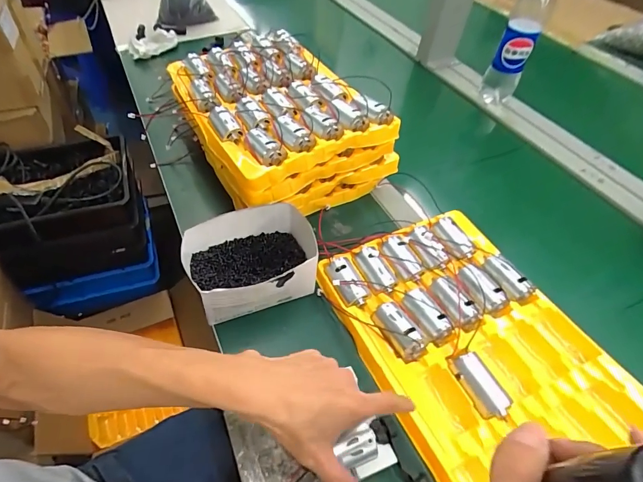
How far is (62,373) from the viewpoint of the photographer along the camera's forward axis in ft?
0.970

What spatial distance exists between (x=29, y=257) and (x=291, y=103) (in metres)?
0.702

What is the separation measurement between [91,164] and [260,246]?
621 millimetres

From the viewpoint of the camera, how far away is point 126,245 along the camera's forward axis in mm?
910

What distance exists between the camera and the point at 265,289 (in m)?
0.418

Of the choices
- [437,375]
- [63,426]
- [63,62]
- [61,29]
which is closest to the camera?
[437,375]

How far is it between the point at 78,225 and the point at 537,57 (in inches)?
46.64

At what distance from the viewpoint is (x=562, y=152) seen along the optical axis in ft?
2.466

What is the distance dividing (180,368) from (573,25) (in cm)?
165.0

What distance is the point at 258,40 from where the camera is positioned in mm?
629

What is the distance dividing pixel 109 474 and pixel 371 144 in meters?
0.536

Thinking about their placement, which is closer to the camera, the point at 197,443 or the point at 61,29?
the point at 197,443

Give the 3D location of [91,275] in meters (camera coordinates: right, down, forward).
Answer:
(-0.602, 0.091, 0.938)

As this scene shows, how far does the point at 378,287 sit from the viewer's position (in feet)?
1.526

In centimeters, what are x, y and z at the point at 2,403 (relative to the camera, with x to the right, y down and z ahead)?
(-27.0, 13.8, 30.0)

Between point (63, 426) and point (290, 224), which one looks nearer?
point (290, 224)

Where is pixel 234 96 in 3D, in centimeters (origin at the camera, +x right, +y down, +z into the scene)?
(-13.1, -21.3, 54.7)

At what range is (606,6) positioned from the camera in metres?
1.326

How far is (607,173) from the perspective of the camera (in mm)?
716

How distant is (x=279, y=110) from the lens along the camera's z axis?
1.706 feet

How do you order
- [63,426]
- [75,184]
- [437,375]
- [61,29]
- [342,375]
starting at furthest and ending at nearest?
[61,29]
[75,184]
[63,426]
[437,375]
[342,375]

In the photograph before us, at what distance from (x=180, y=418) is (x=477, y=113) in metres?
0.827

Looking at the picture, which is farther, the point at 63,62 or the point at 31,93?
the point at 63,62
